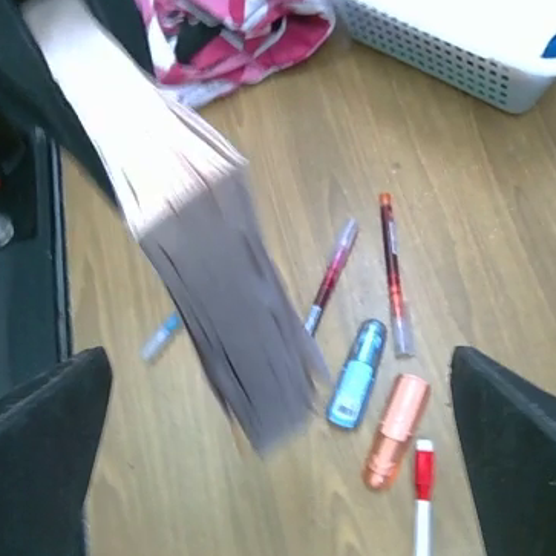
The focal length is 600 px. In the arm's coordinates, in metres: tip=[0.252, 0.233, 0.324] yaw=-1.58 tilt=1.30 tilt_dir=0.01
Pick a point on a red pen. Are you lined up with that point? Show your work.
Red pen: pixel (423, 449)
Where the gripper would land, going straight down: (335, 488)
Offset right in the picture ≈ 0.064 m
Offset up in the picture ≈ 0.024 m
Picture right, in the arm's axes = (cos(yaw), sin(yaw)) = (cos(-1.58), sin(-1.58)) = (-0.009, -1.000)
Picture up, in the arm's axes = (-sin(yaw), cos(yaw)) = (1.000, -0.009)
Move = offset right × picture right + offset up × picture up = 0.064 × (-0.009, -1.000) + 0.024 × (1.000, -0.009) = (0.023, -0.064) m
New position = tip + move = (0.252, 0.233) + (0.023, -0.064) = (0.275, 0.169) m
Length of the move = √(0.023² + (-0.064)²) = 0.068 m
Lined up (within 0.02 m)? 0.068 ≥ 0.02, so no
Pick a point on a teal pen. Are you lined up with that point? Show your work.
Teal pen: pixel (150, 349)
Where the gripper would land, going straight down: (335, 488)
Offset right in the picture ≈ -0.144 m
Offset up in the picture ≈ 0.109 m
Picture right, in the arm's axes = (cos(yaw), sin(yaw)) = (cos(-1.58), sin(-1.58)) = (-0.009, -1.000)
Picture up, in the arm's axes = (-sin(yaw), cos(yaw)) = (1.000, -0.009)
Move = offset right × picture right + offset up × picture up = -0.144 × (-0.009, -1.000) + 0.109 × (1.000, -0.009) = (0.110, 0.143) m
New position = tip + move = (0.252, 0.233) + (0.110, 0.143) = (0.362, 0.376) m
Length of the move = √(0.110² + 0.143²) = 0.180 m
Lined up (within 0.02 m)? 0.180 ≥ 0.02, so no
